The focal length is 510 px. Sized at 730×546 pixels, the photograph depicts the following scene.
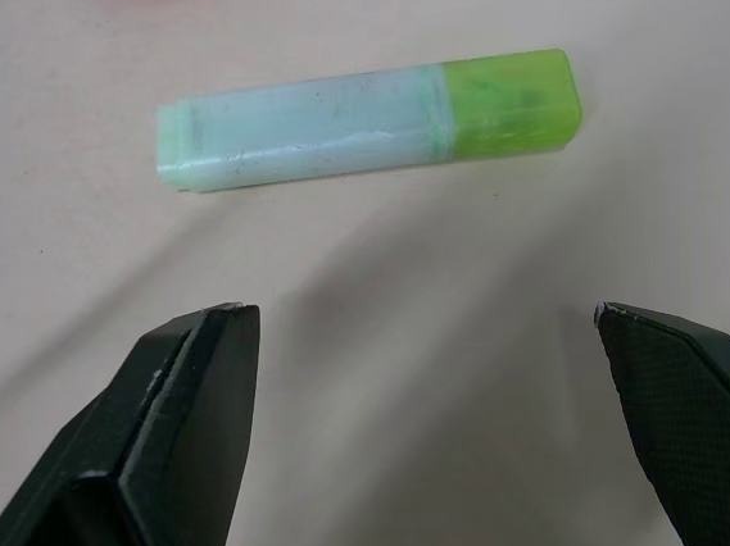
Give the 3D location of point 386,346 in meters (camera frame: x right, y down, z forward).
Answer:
(0.005, 0.016, 0.113)

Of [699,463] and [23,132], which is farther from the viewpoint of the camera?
[23,132]

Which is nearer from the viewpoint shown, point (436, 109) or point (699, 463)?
point (699, 463)

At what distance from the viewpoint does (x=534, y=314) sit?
0.375 feet

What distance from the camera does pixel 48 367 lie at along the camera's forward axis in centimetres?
11.5

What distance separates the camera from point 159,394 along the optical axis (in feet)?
0.208

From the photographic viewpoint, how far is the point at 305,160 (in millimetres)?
119

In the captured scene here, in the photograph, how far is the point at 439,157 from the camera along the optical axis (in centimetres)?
12.1

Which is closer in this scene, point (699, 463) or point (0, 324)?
point (699, 463)

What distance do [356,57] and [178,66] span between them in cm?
4.9

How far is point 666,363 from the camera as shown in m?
0.077

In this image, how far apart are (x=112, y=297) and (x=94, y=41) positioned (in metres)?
0.077

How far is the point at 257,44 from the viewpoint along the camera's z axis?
140 millimetres

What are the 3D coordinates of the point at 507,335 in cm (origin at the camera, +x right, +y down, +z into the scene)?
(3.2, 1.4, 11.3)

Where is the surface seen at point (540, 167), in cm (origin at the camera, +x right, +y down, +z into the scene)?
(4.5, -2.7, 12.8)

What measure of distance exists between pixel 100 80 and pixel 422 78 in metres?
0.089

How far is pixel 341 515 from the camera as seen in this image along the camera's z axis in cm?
9.9

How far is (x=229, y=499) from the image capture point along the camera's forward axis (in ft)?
0.252

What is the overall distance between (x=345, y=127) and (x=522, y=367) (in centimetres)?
6.7

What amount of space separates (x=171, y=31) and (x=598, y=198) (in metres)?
0.125

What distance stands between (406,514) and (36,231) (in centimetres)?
11.0
